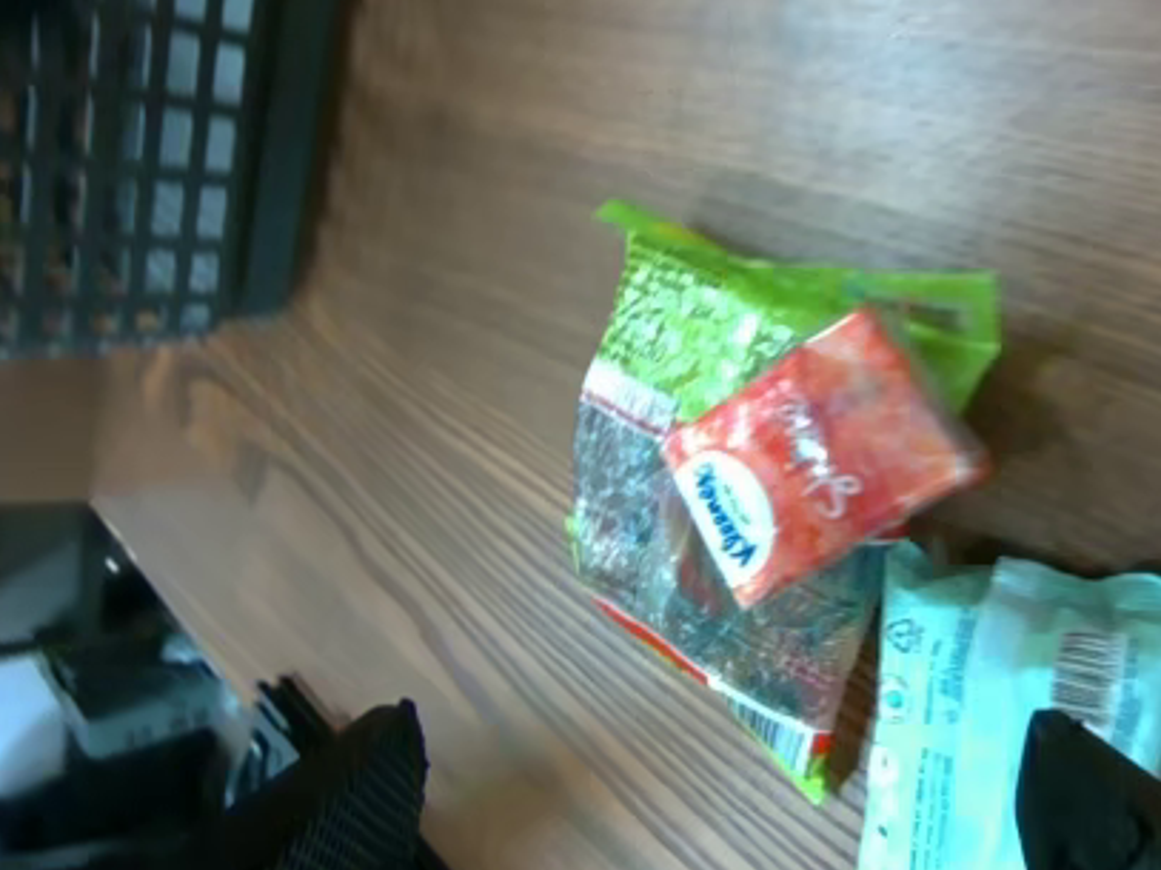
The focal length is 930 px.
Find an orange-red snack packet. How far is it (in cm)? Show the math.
Location: (831, 449)
Endpoints: (695, 521), (924, 391)
Size in the image = sqrt((924 - 695)**2 + (521 - 391)**2) = 263 px
Actual size ~ 7.0 cm
Depth = focal length * actual size / size in the image = 930 * 7.0 / 263 = 24.8 cm
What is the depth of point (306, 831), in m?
0.069
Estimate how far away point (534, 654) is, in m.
0.406
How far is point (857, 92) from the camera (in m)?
0.287
